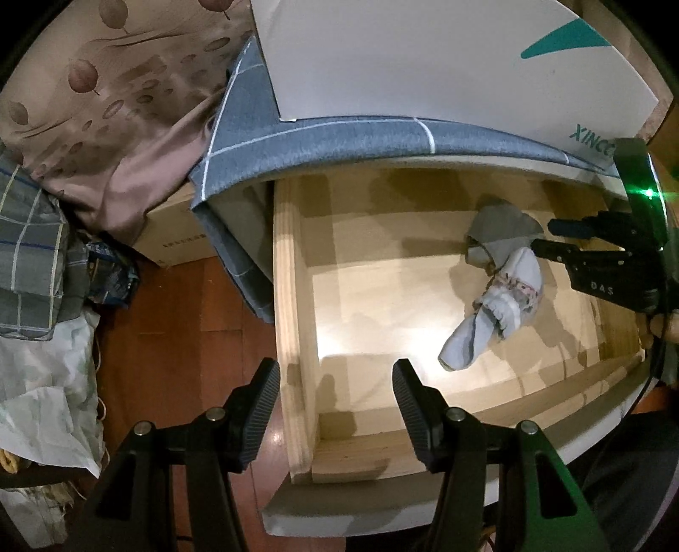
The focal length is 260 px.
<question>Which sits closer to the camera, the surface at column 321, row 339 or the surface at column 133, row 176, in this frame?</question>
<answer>surface at column 321, row 339</answer>
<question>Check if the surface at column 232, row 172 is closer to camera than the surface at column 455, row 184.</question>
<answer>Yes</answer>
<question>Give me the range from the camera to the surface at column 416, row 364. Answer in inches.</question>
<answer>8.9</answer>
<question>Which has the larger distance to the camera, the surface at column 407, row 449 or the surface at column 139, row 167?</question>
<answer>surface at column 139, row 167</answer>
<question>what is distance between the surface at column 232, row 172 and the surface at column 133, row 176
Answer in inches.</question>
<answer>18.6</answer>
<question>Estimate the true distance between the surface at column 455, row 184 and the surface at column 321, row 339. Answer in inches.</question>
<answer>9.7</answer>
